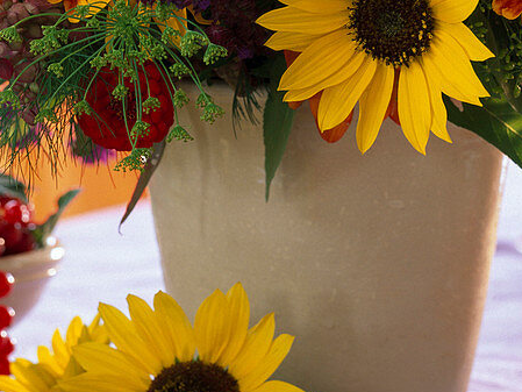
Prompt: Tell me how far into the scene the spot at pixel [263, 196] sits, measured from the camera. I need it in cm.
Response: Looks like 104.0cm.

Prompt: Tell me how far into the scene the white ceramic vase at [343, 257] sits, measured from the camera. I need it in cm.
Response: Looks like 104.2cm.

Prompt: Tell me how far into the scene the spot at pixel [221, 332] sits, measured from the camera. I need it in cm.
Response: Looks like 100.9cm.

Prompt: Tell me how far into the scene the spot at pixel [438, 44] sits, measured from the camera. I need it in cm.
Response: Looks like 95.7cm.

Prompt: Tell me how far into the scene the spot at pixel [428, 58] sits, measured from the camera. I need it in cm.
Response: Looks like 95.7cm.

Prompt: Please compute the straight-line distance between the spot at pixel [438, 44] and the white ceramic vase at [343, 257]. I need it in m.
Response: Close to 0.140m.

